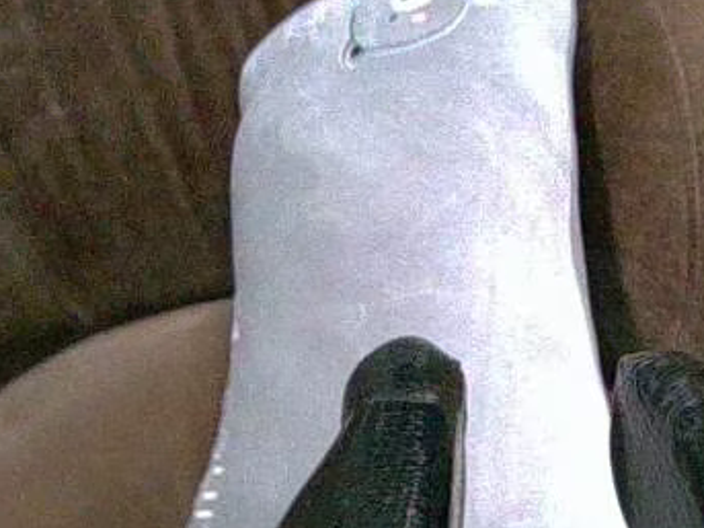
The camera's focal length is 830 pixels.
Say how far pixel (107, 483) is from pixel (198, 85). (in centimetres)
30.6 centimetres
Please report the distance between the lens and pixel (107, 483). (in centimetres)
58.4 centimetres
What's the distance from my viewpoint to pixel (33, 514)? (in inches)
22.9 inches
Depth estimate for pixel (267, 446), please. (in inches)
17.3 inches
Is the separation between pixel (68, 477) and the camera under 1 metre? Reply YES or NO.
YES
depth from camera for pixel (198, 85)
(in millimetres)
677 millimetres
